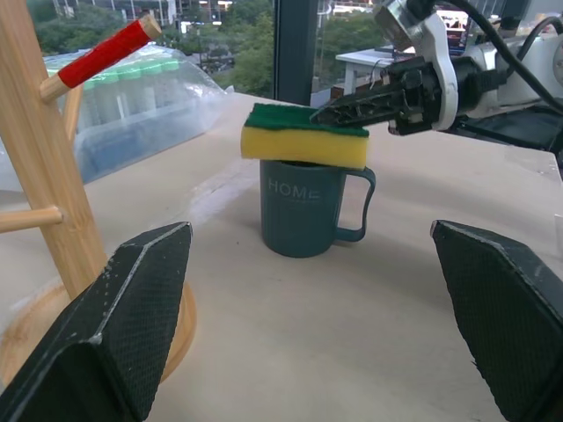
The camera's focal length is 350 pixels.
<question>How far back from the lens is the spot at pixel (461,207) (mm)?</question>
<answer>Estimated at 397 mm.</answer>
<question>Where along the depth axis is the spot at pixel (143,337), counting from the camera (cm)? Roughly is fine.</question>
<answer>I'd estimate 7 cm.</answer>
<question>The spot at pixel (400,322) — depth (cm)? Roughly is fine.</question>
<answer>Close to 25 cm.</answer>
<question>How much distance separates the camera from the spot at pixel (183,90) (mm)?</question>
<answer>500 mm from the camera.</answer>
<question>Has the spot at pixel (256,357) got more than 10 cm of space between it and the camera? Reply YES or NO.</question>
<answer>YES</answer>
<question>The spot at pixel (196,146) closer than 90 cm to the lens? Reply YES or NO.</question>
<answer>YES</answer>
